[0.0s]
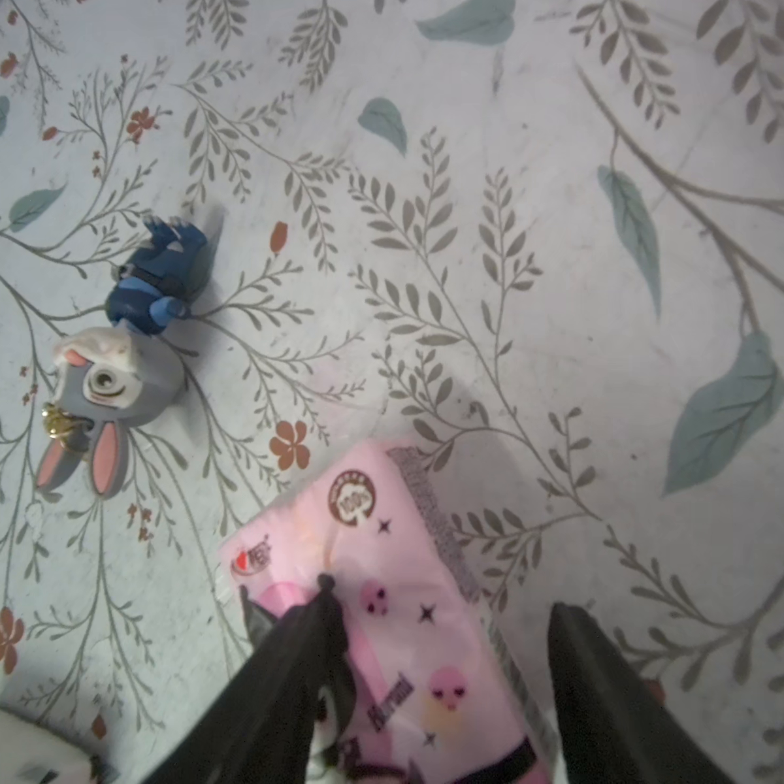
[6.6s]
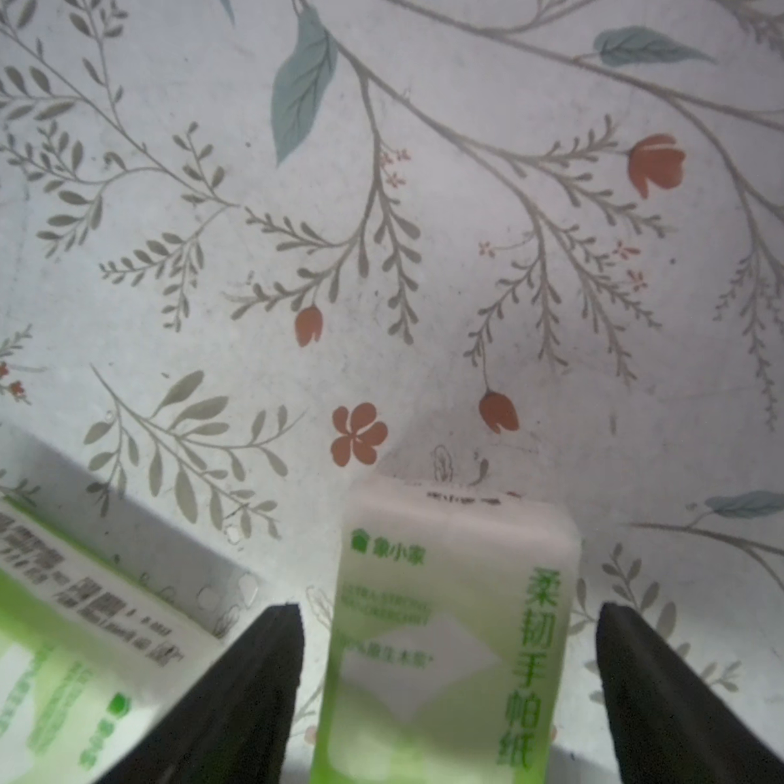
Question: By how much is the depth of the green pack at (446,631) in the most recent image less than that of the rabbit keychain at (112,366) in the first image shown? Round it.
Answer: 3cm

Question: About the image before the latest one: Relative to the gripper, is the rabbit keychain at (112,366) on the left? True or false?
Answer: true

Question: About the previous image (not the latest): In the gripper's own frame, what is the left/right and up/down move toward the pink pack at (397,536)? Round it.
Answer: left: 1cm, up: 2cm

